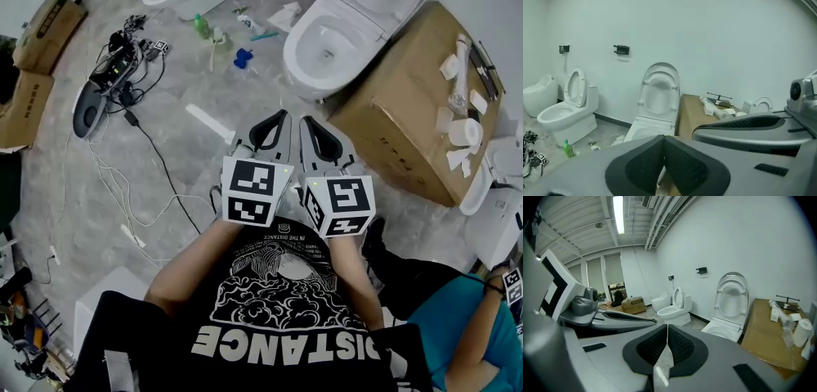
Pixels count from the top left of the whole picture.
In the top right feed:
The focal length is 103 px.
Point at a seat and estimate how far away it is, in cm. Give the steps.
Position in the image: (657, 91)
Opposite edges: (638, 99), (678, 111)
Size in the image = √((678 − 638)² + (111 − 99)²) = 42 px
Physical size ≈ 37.5 cm
Distance from the camera = focal length × physical size / size in the image = 103 × 37.5 / 42 = 92.0 cm
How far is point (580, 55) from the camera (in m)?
1.321
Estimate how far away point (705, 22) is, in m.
1.005
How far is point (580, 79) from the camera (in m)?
1.007
